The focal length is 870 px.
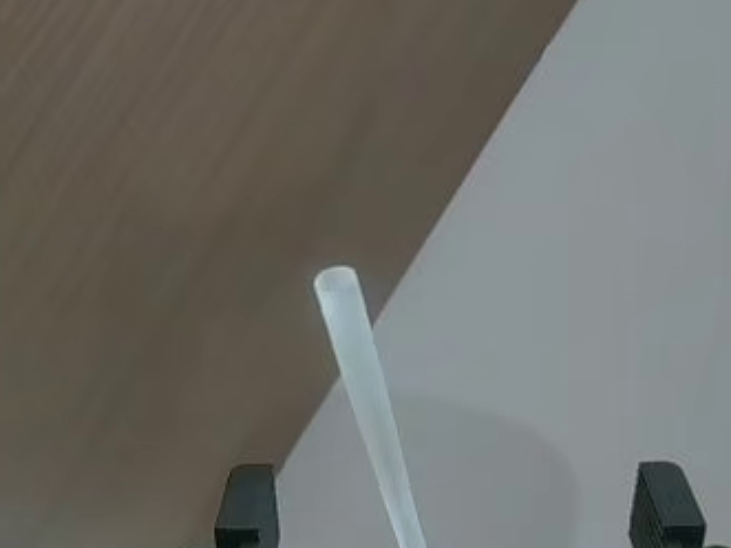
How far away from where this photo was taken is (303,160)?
58.2 centimetres

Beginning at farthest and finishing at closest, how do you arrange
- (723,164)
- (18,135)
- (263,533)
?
(723,164) → (18,135) → (263,533)

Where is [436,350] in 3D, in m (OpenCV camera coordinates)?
(0.064, 0.068, 0.772)

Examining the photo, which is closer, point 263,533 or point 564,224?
point 263,533

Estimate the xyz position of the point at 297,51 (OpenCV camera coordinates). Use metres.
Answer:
(-0.039, -0.129, 0.519)

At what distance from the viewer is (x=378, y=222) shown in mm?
709

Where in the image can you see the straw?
[376,445]

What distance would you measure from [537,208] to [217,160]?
0.329m

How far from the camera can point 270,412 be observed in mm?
745

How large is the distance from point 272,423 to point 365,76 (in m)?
0.324

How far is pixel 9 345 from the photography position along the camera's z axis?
467 mm

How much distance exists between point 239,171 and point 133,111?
0.333 ft

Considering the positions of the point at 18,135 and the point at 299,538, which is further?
the point at 299,538

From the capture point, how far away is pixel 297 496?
81.8cm

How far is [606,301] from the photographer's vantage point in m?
0.716

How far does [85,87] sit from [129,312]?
15.8 cm

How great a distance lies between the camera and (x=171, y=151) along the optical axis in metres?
0.481

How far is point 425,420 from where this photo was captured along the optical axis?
0.772m
